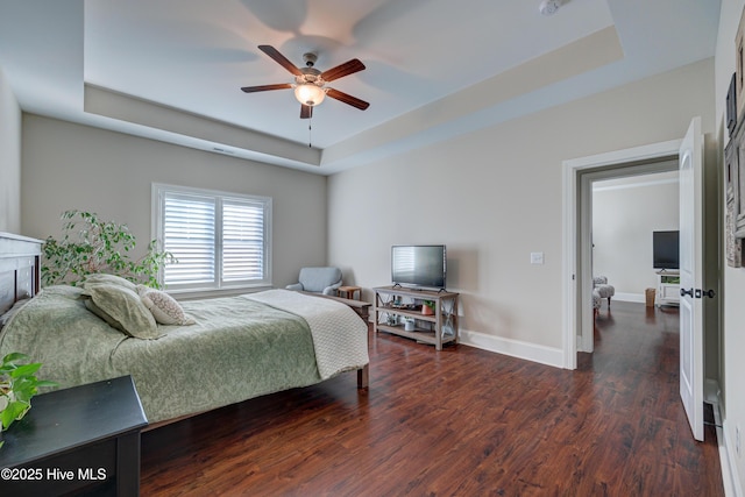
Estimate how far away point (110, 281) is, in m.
2.43
